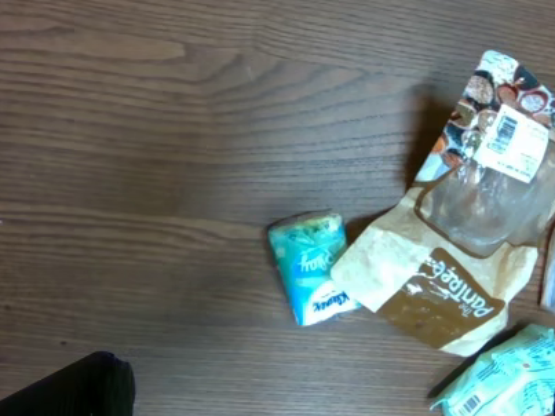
How long would a straight line from the spot at [70, 295] to the spot at [415, 207] be? Answer in cm. -> 25.9
Could you check if the spot at [376, 248] is closer to the camera than 40 cm? -> Yes.
So how far is the spot at [376, 248] from the spot at [501, 409]? Answer in cm. -> 17.9
What depth does the camera see the spot at [145, 80] at? Answer in cm. -> 33.2
Please report the distance between the lens and the spot at [504, 263]. Answer in cm. -> 30.9
Between the spot at [145, 80] and the spot at [504, 263], what's the distance? Answer in cm. -> 29.0
